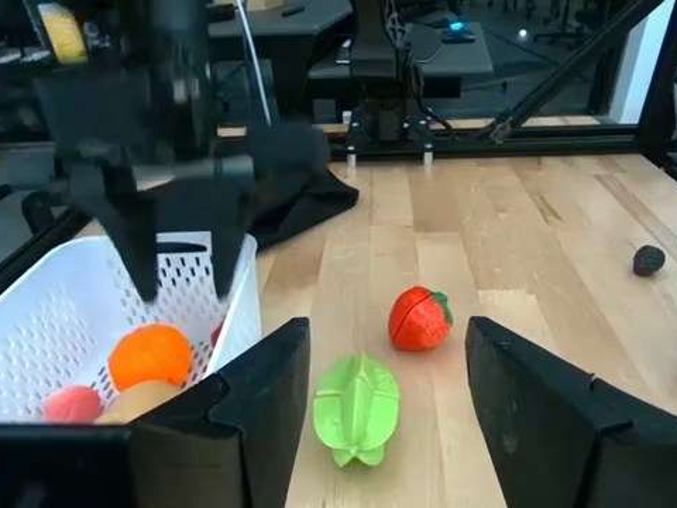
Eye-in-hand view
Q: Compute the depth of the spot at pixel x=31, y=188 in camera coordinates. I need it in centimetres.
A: 283.1
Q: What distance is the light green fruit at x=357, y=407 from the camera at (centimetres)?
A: 25.1
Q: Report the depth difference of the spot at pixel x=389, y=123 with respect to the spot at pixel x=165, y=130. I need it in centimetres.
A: 41.8
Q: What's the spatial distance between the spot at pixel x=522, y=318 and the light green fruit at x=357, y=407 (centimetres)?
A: 17.8
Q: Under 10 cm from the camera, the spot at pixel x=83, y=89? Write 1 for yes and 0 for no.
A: 0
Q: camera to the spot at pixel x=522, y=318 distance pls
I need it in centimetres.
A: 36.0
